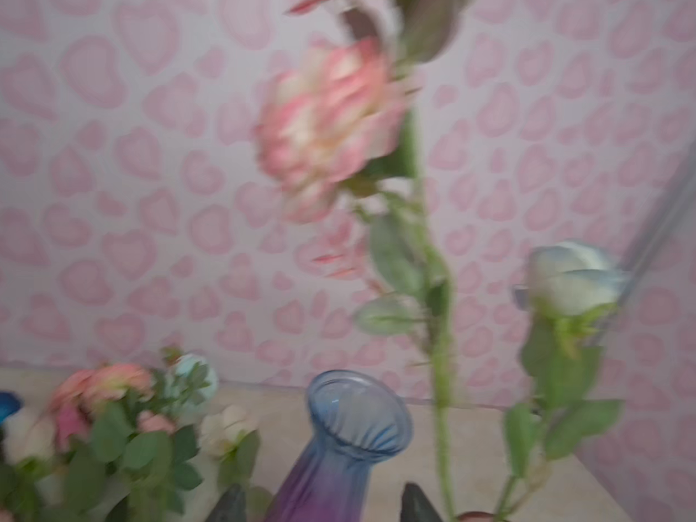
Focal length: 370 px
Depth-wise, along the approach, the small cream bud at (226, 428) lies in front of the fingers by 30.3 cm.
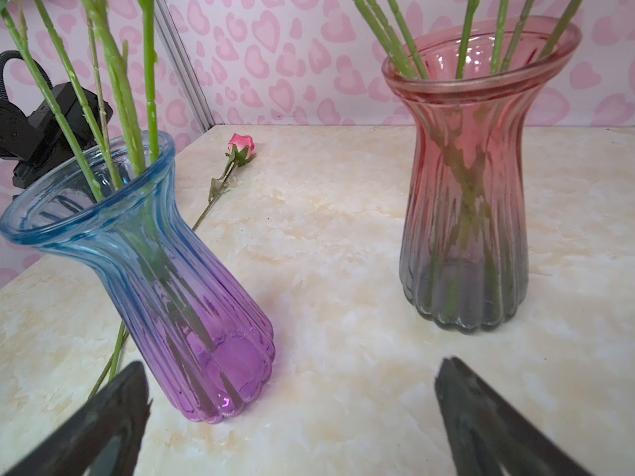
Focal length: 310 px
Depth-wise, along the approach, the pink-grey vase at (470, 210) lies in front of the fingers by 12.8 cm.
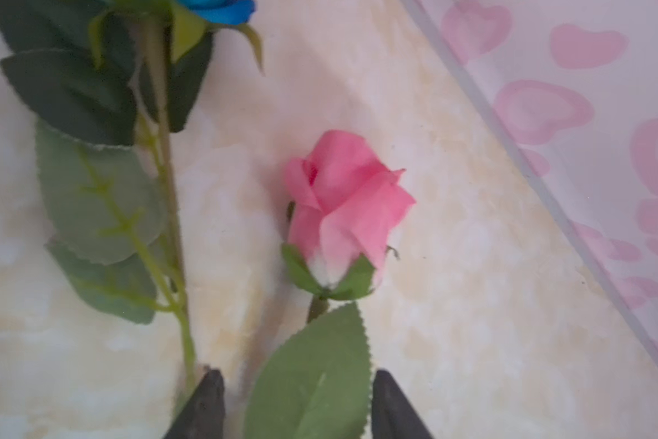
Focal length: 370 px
Depth-wise, along the approach, the pink rosebud lies in front of the fingers by 5.3 cm.
